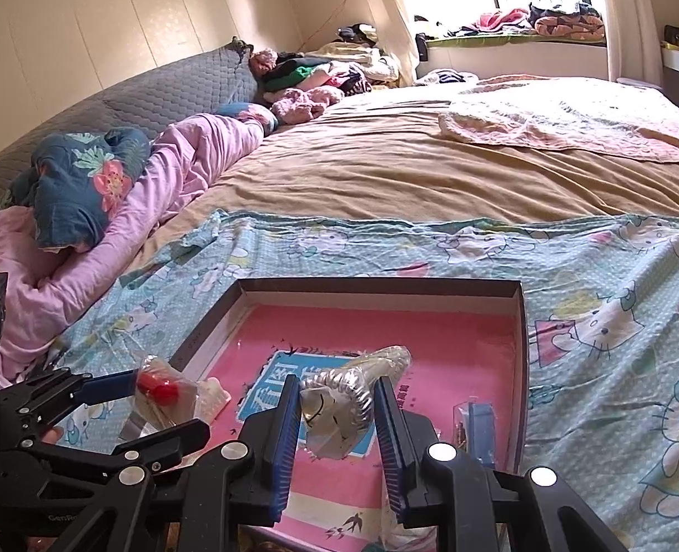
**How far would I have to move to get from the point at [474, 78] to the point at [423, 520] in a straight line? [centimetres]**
252.8

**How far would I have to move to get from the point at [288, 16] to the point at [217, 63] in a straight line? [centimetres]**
115.8

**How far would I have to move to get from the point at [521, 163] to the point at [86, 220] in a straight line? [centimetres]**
80.3

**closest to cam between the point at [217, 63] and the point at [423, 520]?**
point at [423, 520]

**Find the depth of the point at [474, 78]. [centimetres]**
193.6

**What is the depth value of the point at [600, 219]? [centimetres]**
31.1

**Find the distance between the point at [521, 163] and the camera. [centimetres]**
49.3

